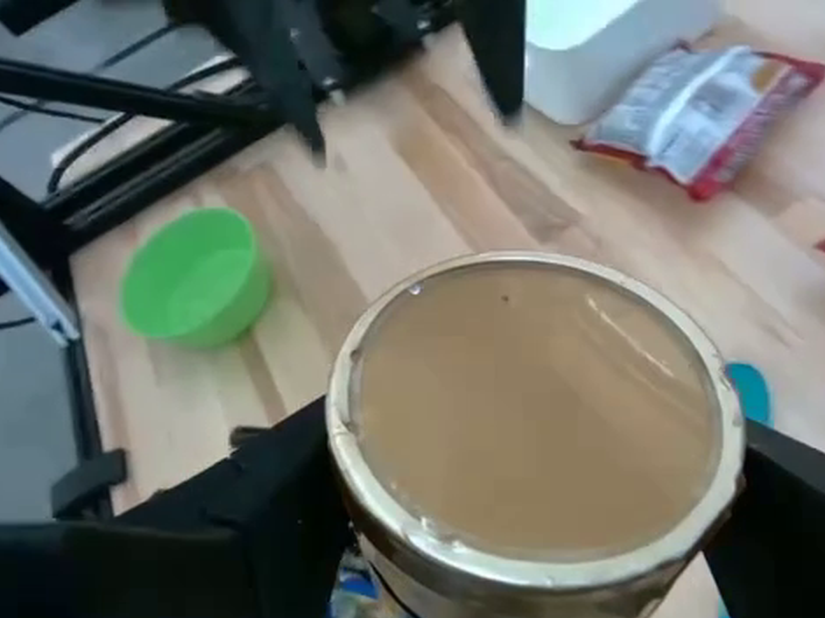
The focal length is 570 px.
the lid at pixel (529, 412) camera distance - 0.081 metres
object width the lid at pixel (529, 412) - 0.057 metres
